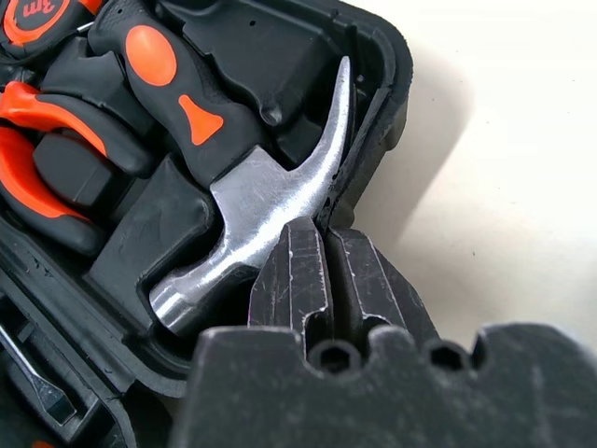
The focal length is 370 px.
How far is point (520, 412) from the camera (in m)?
0.043
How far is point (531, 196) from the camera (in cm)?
11.3
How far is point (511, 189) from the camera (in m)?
0.115
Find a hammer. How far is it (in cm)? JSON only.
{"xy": [259, 196], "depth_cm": 11.4}
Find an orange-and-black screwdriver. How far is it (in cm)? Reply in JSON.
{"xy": [215, 130], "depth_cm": 12.8}
